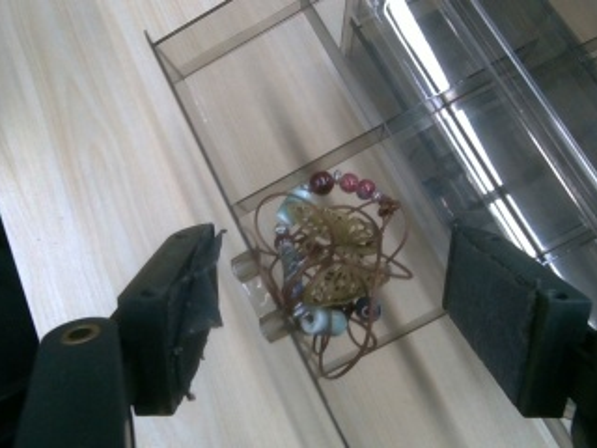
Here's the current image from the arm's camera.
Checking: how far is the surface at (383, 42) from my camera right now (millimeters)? About 250 mm.
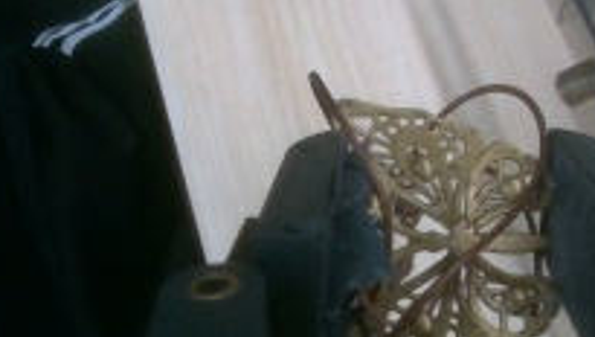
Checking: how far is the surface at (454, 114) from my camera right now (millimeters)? About 243 mm.
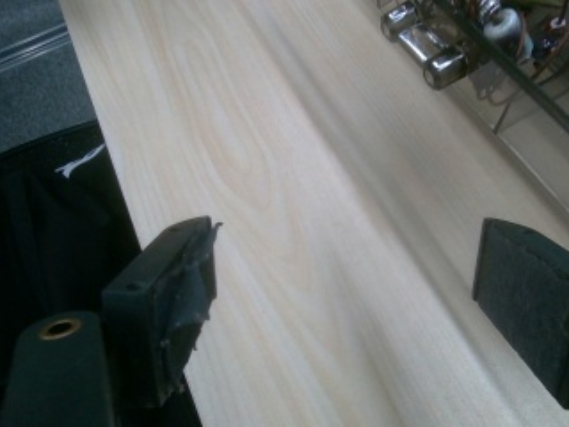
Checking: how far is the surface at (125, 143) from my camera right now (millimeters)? About 218 mm.
